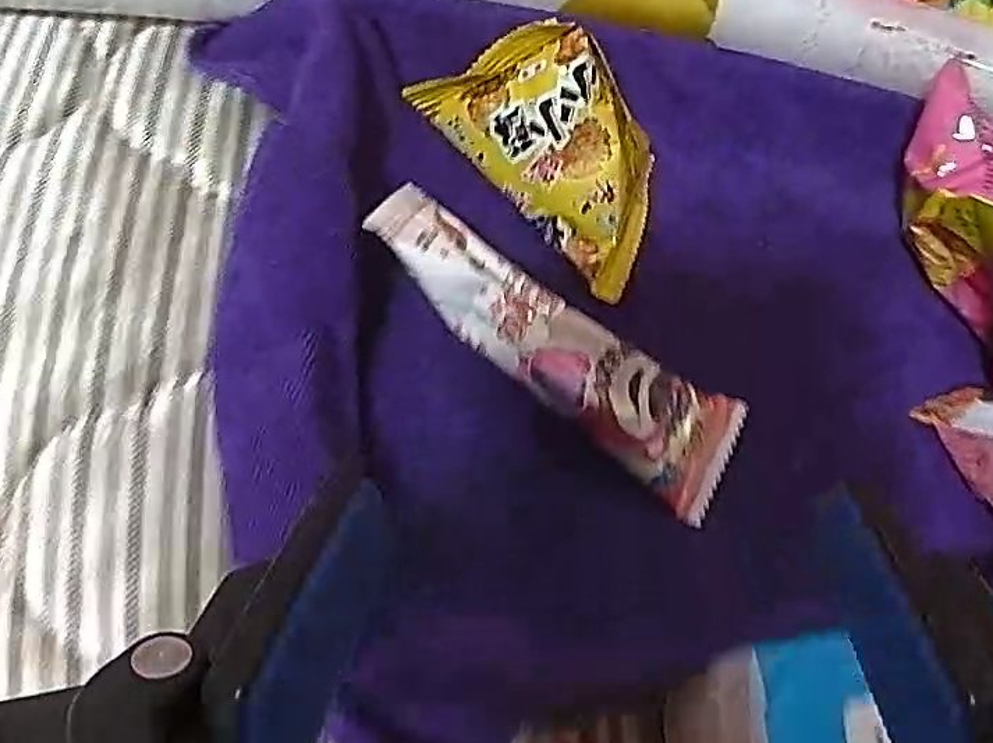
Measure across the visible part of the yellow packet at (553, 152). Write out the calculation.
Real size ≈ 4.8 cm
Opposite edges: (507, 197), (620, 89)
Size in pixels = √((620 - 507)² + (197 - 89)²) = 156 px
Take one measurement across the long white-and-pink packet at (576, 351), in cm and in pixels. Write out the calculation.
Real size ≈ 12.3 cm
Opposite edges: (389, 198), (723, 471)
Size in pixels = √((723 - 389)² + (471 - 198)²) = 431 px
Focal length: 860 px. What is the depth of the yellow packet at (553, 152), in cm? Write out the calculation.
Depth = focal length × real size / size in pixels = 860 × 4.8 / 156 = 26.5 cm
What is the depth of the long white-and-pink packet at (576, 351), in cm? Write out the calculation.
Depth = focal length × real size / size in pixels = 860 × 12.3 / 431 = 24.5 cm
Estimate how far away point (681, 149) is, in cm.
31.6
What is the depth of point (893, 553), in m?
0.09
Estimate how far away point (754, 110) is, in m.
0.32
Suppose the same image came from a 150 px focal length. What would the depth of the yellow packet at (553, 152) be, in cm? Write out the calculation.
Depth = focal length × real size / size in pixels = 150 × 4.8 / 156 = 4.6 cm
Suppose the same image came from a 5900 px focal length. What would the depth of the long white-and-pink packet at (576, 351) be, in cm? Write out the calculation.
Depth = focal length × real size / size in pixels = 5900 × 12.3 / 431 = 168.4 cm
